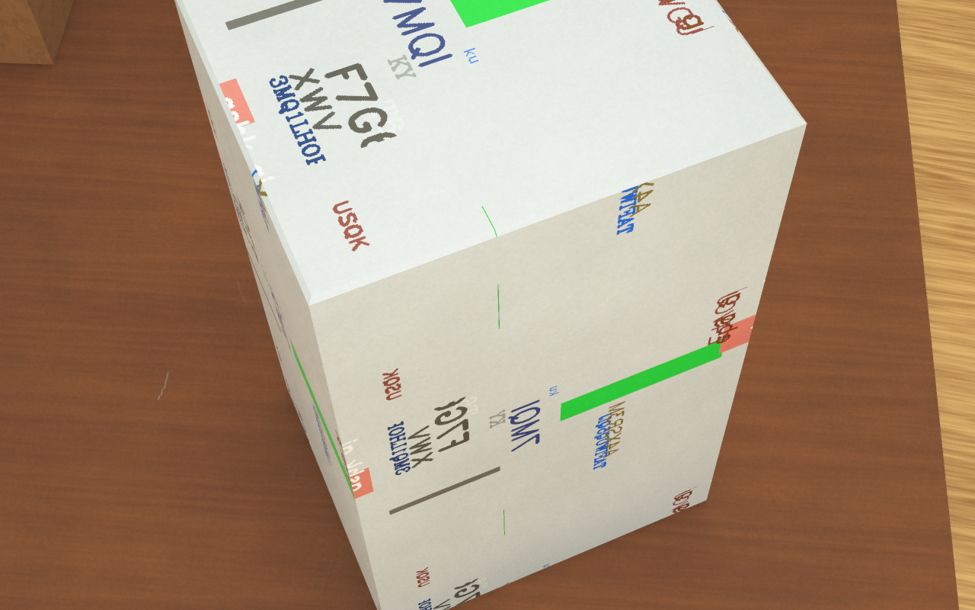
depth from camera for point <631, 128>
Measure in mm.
201 millimetres
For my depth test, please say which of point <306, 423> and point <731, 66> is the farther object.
point <306, 423>
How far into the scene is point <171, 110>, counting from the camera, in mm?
378 millimetres
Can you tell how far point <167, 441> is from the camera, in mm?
323 millimetres
